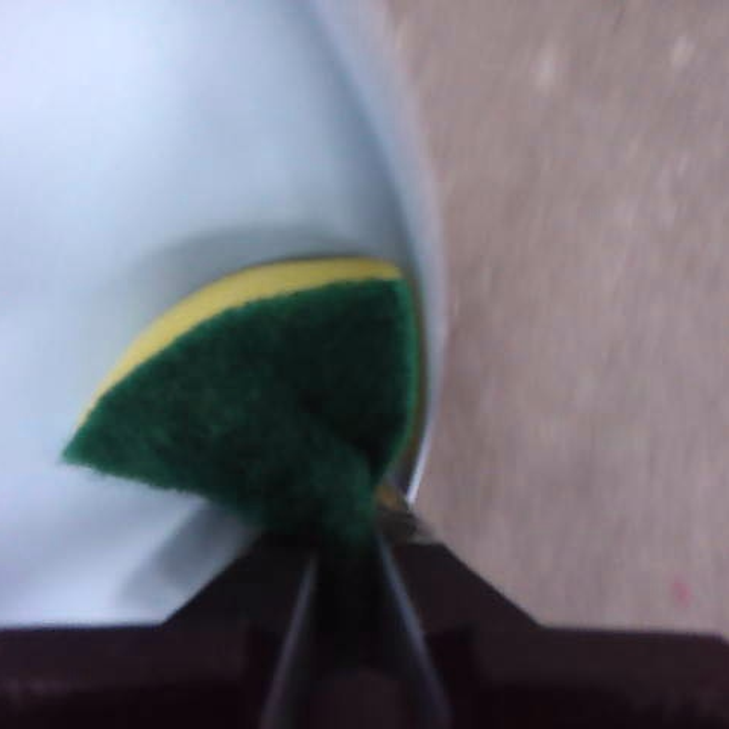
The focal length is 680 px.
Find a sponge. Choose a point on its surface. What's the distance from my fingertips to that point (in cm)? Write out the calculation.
Where the fingertips would meet: pixel (351, 527), depth: about 12.3 cm
Sponge: pixel (265, 395), depth: about 12.1 cm
Ahead = object depth - fingertip depth = 12.1 - 12.3 = -0.2 cm
Right of the fingertips: about -1.5 cm
Down from the fingertips: about -2.4 cm
Total distance = sqrt(ahead^2 + right^2 + down^2) = sqrt((-0.2)^2 + (-1.5)^2 + (-2.4)^2) = 2.8 cm
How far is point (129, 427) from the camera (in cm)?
12.6
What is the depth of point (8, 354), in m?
0.17
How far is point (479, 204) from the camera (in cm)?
31.8
